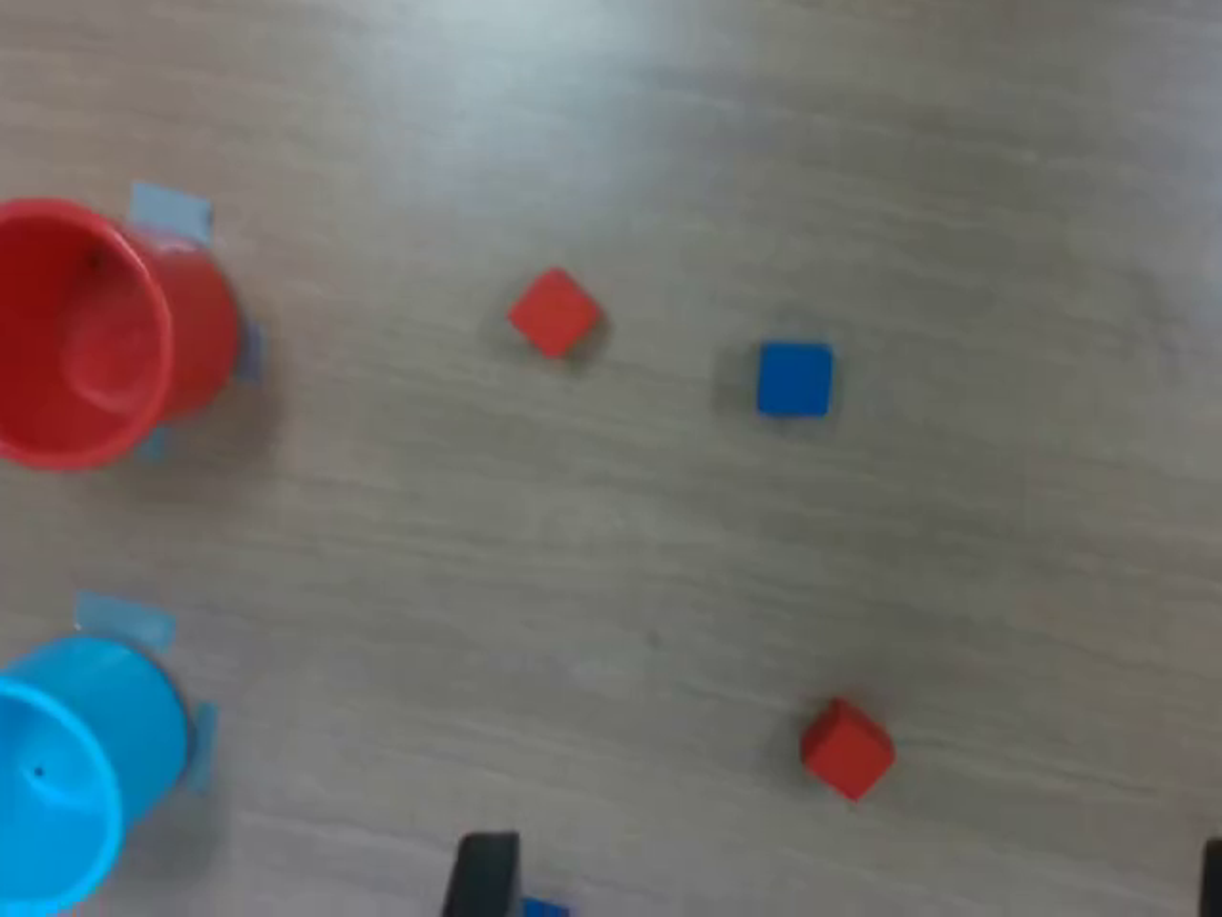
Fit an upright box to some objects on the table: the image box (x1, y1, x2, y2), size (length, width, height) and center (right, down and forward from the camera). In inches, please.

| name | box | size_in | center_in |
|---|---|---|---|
| red cube | [802, 699, 895, 800] | [1.1, 1.1, 1.0] | [3.7, 4.5, 18.3] |

